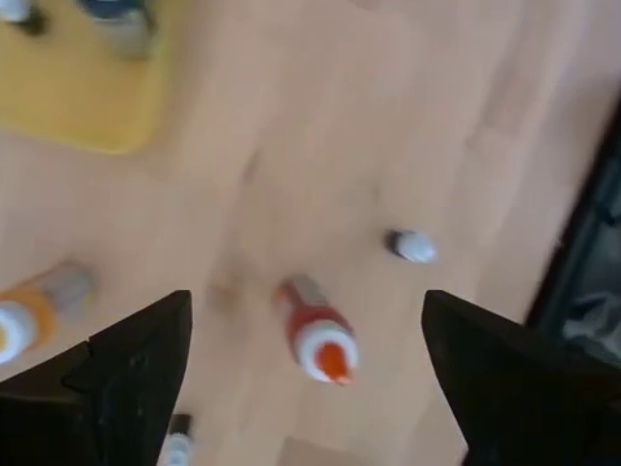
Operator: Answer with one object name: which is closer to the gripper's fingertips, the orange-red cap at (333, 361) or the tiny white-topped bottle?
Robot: orange-red cap
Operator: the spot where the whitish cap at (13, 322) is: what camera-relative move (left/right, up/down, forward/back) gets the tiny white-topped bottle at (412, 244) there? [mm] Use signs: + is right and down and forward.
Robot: (-221, 35, -98)
